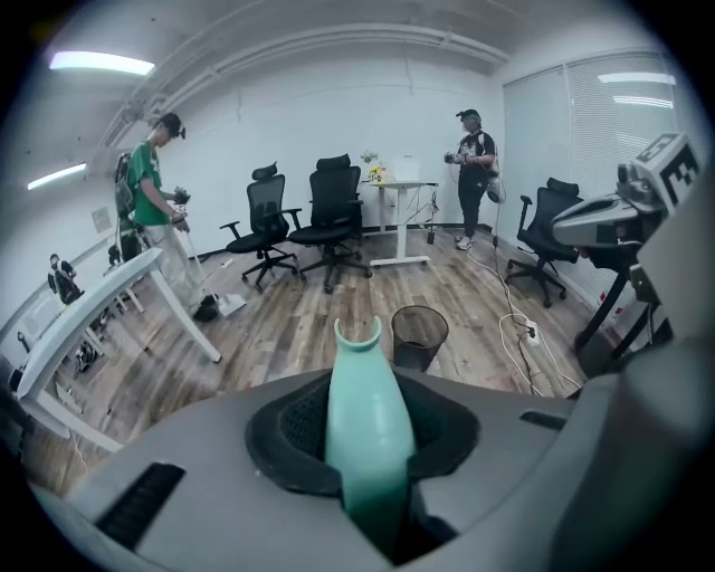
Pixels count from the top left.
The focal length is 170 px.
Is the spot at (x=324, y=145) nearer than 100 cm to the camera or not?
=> No
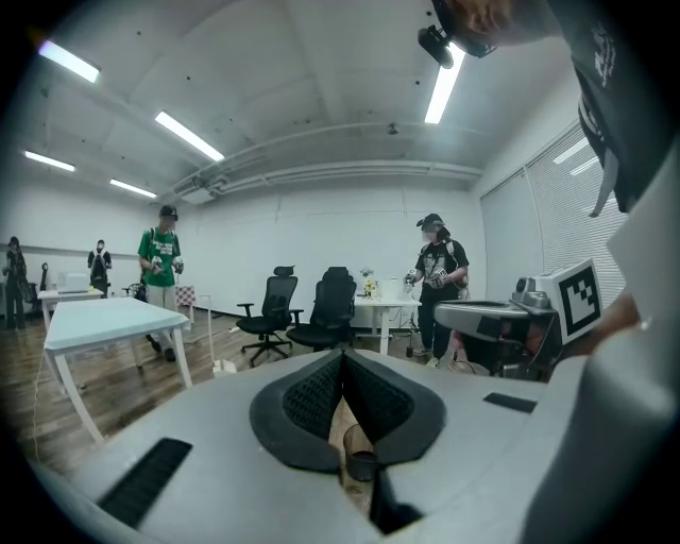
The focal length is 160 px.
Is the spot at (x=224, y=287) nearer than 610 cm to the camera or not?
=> Yes
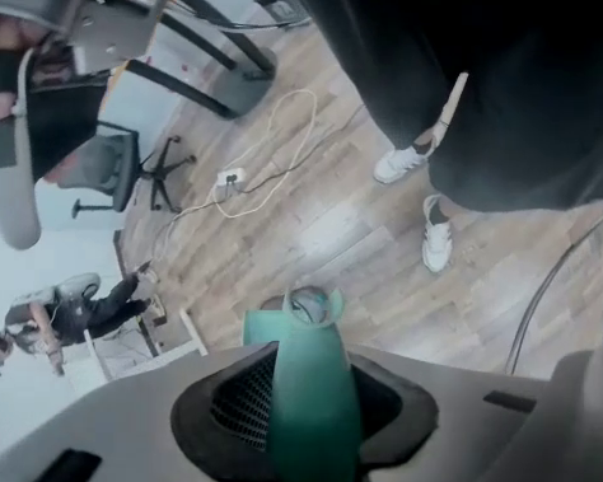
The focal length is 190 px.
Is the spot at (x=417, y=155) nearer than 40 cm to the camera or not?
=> No
